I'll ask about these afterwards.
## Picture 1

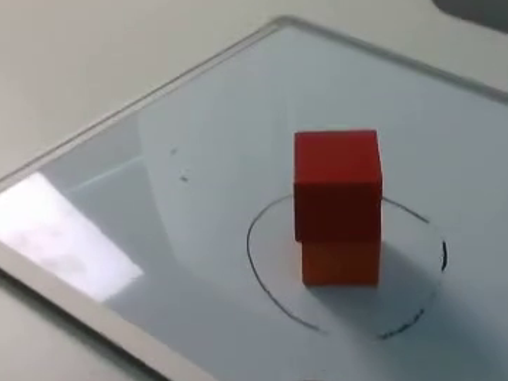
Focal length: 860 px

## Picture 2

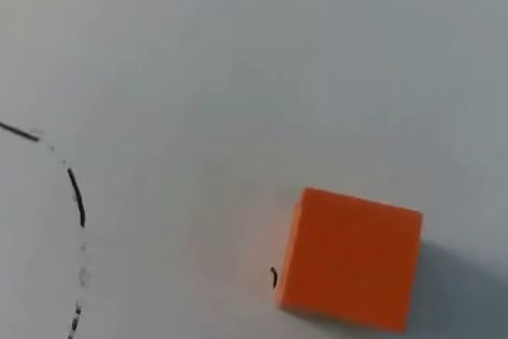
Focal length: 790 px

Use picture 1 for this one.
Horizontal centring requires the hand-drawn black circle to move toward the left.
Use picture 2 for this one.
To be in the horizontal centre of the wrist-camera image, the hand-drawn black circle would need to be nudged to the right.
